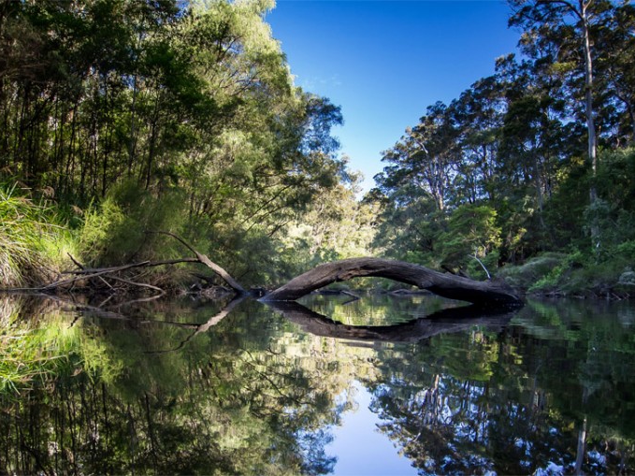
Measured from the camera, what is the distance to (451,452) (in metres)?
1.05

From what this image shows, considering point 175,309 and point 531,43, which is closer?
point 175,309

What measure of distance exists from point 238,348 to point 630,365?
2018 mm

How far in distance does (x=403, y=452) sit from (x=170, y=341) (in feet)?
6.17

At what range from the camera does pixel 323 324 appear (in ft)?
13.6

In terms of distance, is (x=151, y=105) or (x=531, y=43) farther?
(x=531, y=43)

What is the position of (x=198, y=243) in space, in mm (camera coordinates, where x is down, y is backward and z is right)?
(127, -9676, -2701)

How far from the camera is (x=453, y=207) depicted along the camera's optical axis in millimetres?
29640

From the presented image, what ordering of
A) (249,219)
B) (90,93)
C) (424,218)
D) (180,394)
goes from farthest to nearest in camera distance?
(424,218) > (249,219) > (90,93) > (180,394)

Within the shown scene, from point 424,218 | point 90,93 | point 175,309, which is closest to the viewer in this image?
point 175,309

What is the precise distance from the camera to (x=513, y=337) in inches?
128

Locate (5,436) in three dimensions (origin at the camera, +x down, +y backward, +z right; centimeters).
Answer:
(48, -102, -76)

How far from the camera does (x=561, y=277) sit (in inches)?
597

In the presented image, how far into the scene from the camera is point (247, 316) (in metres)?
4.58

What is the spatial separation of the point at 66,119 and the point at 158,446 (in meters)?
10.6

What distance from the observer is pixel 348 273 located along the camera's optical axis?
691 cm

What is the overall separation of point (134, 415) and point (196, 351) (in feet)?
3.51

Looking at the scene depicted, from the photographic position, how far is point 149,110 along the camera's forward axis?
10.3m

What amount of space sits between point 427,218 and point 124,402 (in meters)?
28.5

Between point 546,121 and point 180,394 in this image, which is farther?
point 546,121

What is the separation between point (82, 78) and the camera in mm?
8395

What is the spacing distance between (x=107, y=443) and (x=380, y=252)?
32704 millimetres

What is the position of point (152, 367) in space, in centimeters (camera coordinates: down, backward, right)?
(56, -183, -71)
